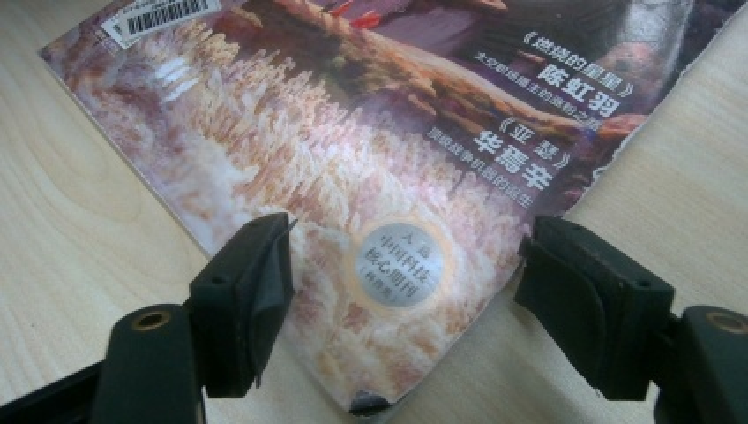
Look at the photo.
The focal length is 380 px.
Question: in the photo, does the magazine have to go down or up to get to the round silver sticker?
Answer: down

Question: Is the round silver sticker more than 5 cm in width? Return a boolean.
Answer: False

